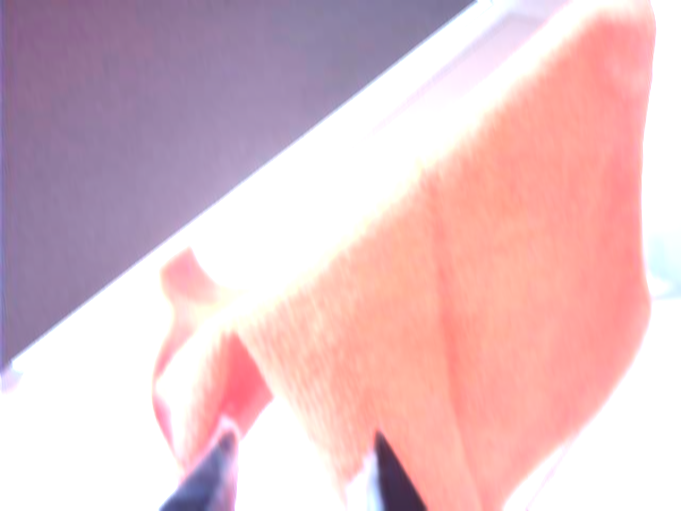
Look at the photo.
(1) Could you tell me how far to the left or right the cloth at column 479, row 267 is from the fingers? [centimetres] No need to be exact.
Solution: right 6 cm
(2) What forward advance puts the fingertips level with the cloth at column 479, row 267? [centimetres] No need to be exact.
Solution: 10 cm
